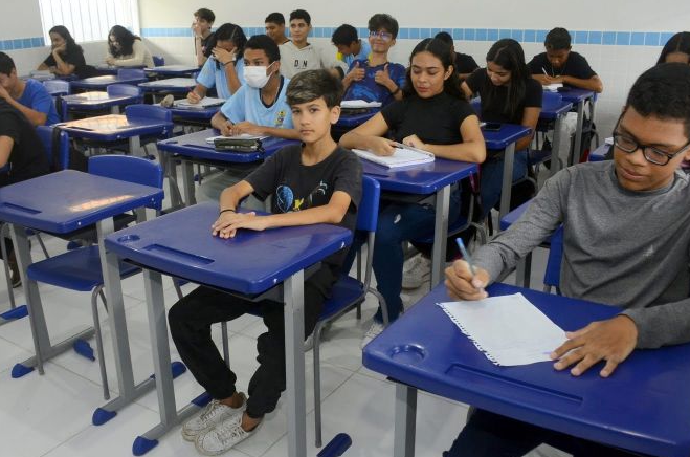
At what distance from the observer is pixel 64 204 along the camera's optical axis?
2050 millimetres

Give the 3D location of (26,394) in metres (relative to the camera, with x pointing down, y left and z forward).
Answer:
(0.63, 1.20, 2.33)

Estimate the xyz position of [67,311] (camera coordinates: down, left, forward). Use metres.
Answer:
(0.40, 1.33, 2.95)

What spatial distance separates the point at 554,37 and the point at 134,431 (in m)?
3.95

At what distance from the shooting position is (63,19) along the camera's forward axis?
277 inches

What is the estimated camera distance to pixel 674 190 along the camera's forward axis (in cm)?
132

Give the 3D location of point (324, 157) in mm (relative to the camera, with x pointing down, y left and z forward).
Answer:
(-241, 72, 2112)

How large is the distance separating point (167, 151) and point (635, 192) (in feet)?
7.49

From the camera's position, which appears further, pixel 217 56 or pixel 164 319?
pixel 217 56

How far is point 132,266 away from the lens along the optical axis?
228 centimetres

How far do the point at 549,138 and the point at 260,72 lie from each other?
2.46 m

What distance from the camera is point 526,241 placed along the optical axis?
1.50 m

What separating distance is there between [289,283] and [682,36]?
223 cm

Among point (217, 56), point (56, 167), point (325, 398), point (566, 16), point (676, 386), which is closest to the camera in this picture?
point (676, 386)

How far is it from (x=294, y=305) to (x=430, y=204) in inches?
46.0

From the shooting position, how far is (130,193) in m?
2.18

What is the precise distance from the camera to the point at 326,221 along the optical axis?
1.84 m

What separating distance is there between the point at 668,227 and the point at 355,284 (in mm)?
1044

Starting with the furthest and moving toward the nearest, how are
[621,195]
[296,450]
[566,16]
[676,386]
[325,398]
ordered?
[566,16], [325,398], [296,450], [621,195], [676,386]

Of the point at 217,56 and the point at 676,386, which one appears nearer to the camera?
the point at 676,386

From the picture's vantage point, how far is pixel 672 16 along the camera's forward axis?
472 centimetres

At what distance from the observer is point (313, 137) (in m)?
2.07
